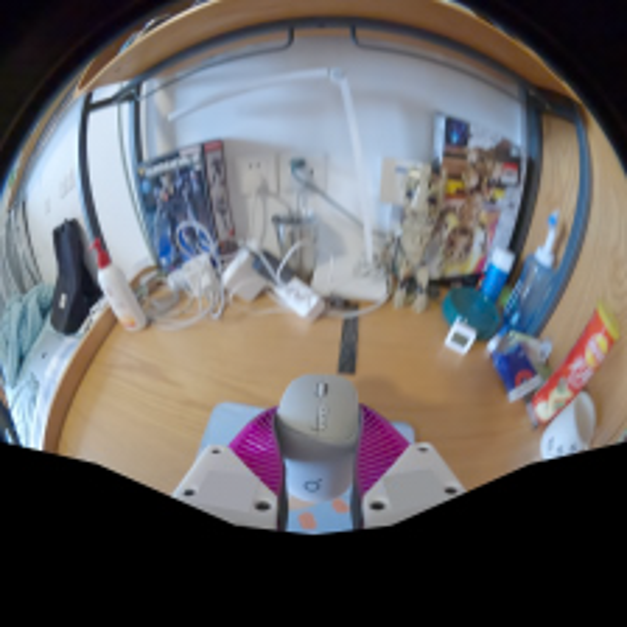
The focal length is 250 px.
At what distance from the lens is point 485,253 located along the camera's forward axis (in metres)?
0.39

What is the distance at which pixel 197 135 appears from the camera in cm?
37.1

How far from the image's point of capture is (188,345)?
376mm

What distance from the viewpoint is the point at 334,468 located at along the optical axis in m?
0.13

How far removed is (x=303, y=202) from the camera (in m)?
0.46

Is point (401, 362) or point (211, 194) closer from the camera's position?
point (401, 362)

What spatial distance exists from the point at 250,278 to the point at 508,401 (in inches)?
19.21

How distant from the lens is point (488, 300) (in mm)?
392

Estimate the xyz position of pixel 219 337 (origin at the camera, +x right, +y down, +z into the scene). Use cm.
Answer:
(-15.9, 4.1, 39.1)

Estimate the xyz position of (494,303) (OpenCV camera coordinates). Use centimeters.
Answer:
(37.4, -1.9, 40.7)

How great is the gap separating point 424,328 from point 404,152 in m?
0.33

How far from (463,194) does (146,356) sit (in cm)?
62.8

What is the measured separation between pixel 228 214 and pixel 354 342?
1.228ft

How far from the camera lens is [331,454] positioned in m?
0.12

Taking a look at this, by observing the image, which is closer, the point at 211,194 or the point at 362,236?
the point at 211,194

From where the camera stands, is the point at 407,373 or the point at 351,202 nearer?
the point at 407,373

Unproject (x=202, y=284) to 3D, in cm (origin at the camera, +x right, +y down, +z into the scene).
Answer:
(-21.3, -5.5, 43.5)

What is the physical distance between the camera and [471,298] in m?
0.40

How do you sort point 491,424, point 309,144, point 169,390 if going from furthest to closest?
1. point 309,144
2. point 169,390
3. point 491,424

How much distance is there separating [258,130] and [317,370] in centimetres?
45.1

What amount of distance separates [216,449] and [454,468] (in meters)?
0.28

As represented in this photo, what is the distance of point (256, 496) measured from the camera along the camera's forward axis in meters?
0.07

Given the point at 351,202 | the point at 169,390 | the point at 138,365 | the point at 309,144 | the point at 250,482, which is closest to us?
the point at 250,482
